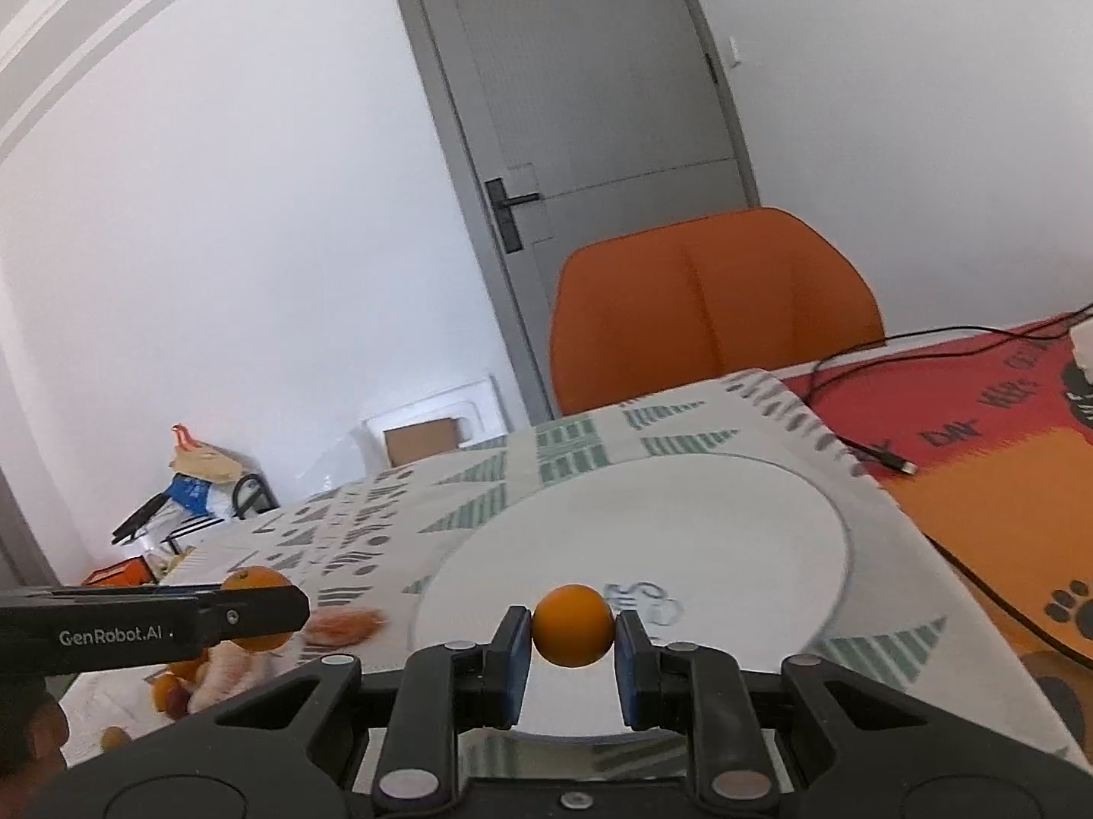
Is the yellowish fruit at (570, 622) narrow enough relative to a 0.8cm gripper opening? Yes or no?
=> No
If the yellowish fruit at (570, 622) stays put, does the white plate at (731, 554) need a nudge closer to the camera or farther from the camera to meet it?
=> closer
